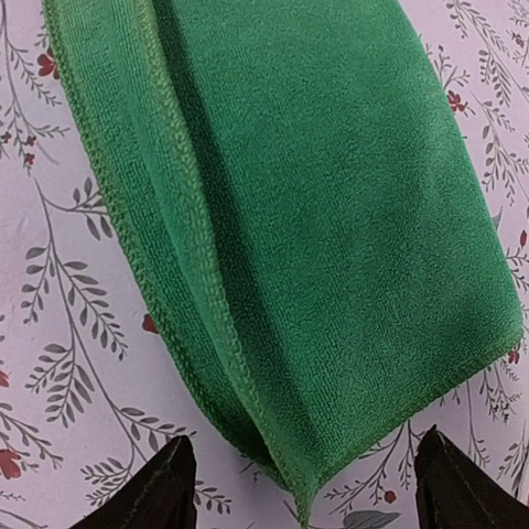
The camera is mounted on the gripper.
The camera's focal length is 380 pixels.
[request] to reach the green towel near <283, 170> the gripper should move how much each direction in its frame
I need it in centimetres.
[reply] 0.7 centimeters to the left, then 6.2 centimeters up, then 6.4 centimeters forward.
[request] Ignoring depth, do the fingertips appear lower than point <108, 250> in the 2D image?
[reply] Yes.
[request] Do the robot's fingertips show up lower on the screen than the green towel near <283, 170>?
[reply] Yes.
